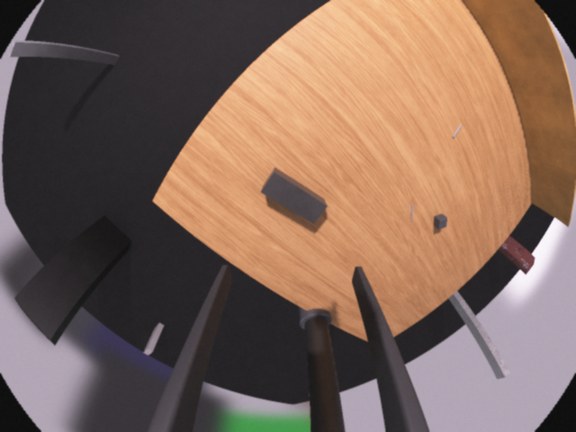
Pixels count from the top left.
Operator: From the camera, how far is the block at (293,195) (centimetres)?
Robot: 32.5 cm.
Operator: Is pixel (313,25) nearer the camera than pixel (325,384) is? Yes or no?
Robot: Yes.
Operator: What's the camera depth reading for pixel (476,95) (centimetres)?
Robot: 25.7 cm.
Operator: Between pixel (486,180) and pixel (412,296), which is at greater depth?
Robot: Pixel (412,296).
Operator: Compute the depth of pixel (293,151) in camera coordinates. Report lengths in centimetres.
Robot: 32.9 cm.
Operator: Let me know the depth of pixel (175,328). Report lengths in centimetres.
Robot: 209.3 cm.
